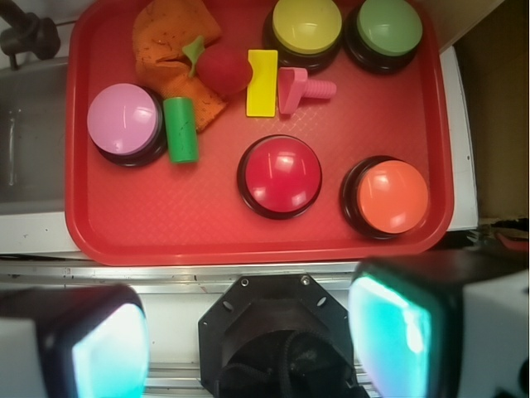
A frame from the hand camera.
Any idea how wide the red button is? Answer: about 8.1 centimetres
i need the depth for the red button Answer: about 25.8 centimetres
